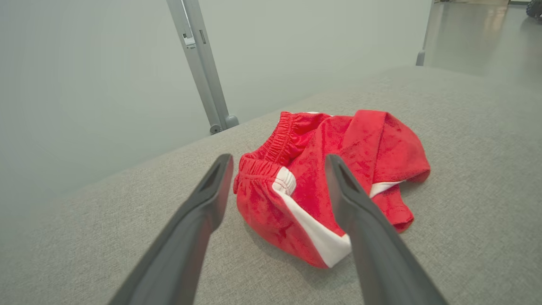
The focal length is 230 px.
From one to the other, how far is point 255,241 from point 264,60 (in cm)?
54.2

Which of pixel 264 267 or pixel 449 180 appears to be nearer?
pixel 264 267

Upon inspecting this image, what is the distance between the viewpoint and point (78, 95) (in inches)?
18.46

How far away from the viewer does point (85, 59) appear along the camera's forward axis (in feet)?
1.472

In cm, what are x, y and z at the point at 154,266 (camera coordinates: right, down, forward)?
(-3.1, 3.0, 6.1)

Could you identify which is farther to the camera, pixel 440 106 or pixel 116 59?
pixel 116 59

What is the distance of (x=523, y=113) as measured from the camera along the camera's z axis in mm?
327

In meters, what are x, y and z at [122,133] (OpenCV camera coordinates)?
(-0.352, -0.046, 0.543)

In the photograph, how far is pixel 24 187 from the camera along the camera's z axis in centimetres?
49.0

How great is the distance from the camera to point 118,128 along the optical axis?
53.4 cm

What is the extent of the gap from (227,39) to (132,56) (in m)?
0.222

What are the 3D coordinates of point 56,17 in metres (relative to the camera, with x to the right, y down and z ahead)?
(-0.392, -0.247, 0.396)

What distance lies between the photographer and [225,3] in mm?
532

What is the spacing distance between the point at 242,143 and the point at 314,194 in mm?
177

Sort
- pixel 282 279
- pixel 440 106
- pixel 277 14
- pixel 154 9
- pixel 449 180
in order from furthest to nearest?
pixel 277 14 > pixel 154 9 > pixel 440 106 > pixel 449 180 > pixel 282 279

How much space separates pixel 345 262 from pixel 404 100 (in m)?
0.344

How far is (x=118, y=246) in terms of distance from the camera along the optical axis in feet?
0.778

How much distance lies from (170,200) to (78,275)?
11.0cm

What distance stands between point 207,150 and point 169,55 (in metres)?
0.301

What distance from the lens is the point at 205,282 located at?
0.198 m

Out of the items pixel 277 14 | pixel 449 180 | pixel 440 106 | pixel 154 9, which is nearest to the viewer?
pixel 449 180

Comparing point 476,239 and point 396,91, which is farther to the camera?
point 396,91

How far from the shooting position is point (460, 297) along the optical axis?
167 mm
